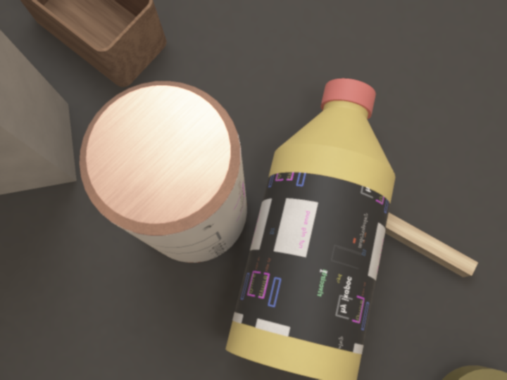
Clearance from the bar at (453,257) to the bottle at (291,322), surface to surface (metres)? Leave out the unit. 0.007
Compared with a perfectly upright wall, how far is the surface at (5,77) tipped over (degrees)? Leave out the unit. 0
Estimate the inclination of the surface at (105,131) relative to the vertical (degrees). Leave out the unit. 90
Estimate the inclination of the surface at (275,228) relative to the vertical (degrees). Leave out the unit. 47
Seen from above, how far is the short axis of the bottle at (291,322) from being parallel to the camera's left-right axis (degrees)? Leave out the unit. 16
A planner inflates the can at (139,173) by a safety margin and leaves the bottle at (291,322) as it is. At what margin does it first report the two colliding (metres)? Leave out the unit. 0.009
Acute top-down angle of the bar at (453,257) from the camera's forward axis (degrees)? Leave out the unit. 57
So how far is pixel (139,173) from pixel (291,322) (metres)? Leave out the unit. 0.101
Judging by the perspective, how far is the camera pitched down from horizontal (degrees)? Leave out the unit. 77
